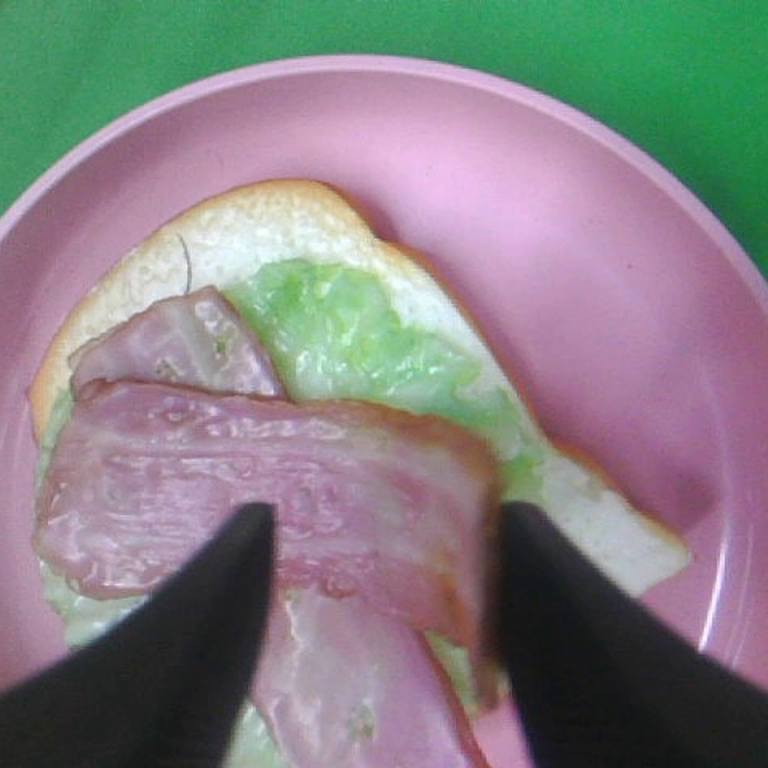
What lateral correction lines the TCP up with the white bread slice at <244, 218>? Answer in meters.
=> Probably 0.031 m left.
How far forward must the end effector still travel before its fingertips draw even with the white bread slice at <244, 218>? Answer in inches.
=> Close to 3.1 in.
